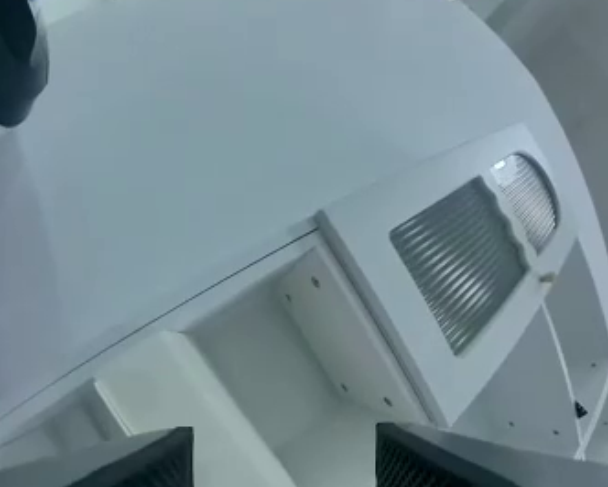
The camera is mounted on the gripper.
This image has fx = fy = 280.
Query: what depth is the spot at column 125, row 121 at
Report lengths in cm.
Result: approx. 53.2 centimetres
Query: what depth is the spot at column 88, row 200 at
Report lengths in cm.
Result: approx. 44.9 centimetres
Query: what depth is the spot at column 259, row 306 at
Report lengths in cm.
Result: approx. 47.0 centimetres
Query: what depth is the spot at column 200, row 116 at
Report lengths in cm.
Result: approx. 59.0 centimetres
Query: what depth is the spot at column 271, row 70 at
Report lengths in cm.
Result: approx. 71.2 centimetres
